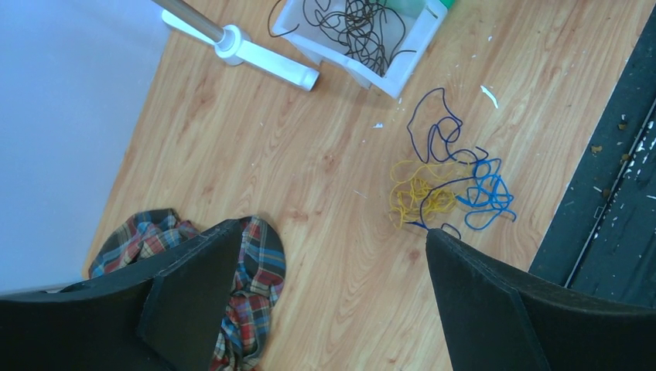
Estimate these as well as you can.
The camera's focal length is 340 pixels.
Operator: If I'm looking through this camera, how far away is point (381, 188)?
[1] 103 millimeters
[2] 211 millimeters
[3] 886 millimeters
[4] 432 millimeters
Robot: 4
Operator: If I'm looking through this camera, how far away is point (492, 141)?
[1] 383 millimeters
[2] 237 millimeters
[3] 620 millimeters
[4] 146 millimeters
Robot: 1
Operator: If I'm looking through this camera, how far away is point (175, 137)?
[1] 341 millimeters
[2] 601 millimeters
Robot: 2
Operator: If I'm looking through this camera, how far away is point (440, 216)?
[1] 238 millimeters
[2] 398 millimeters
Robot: 2
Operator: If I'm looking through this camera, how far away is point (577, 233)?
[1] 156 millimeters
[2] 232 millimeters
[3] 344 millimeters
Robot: 3
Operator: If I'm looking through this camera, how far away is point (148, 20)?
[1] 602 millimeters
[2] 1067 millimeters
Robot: 1
